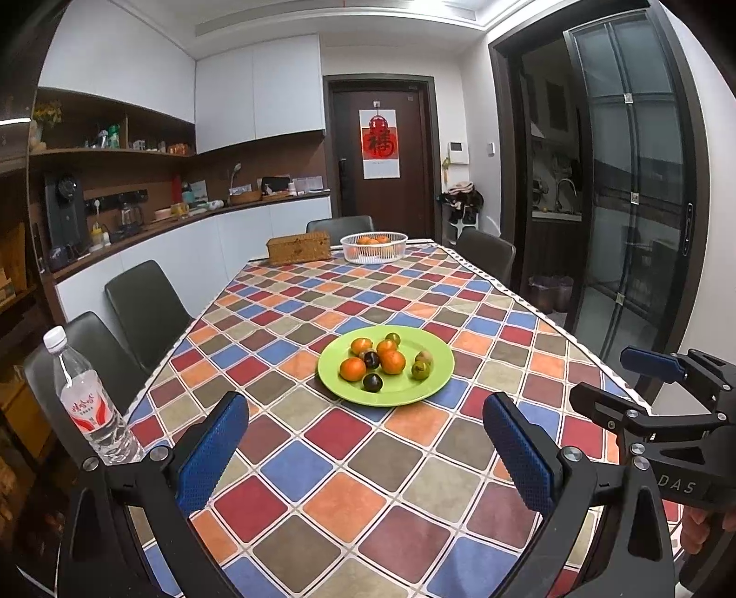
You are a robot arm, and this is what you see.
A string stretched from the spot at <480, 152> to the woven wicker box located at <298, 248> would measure 6.1 feet.
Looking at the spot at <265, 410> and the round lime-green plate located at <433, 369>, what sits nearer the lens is the spot at <265, 410>.
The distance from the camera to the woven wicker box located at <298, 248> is 3.6 feet.
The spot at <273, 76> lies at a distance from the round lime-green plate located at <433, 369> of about 7.5 feet.
